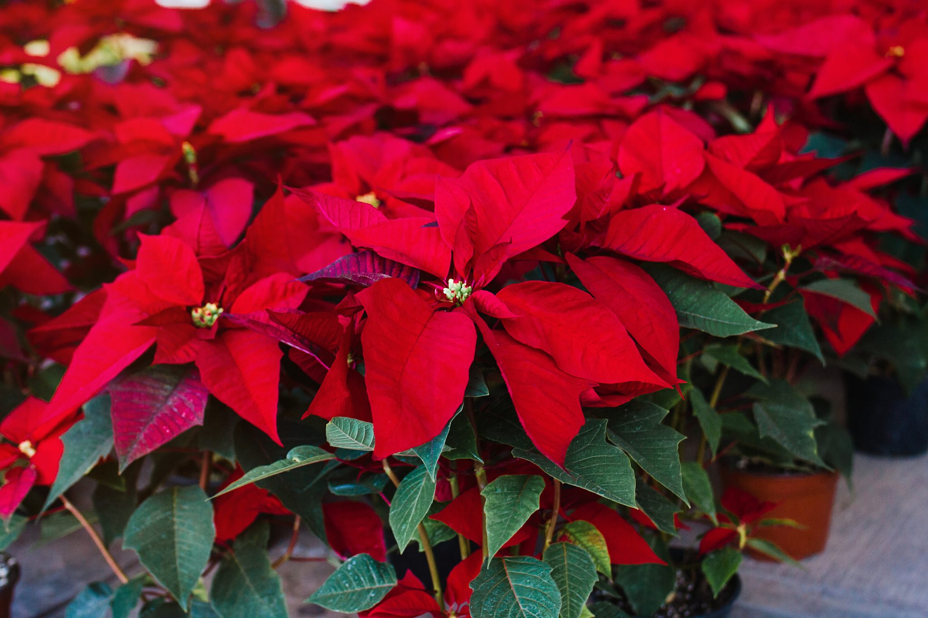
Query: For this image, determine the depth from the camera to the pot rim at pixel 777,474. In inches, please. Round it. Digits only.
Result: 48
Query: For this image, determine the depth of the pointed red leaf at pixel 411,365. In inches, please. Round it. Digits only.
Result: 26
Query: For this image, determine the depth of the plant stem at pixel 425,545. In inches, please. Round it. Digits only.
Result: 32
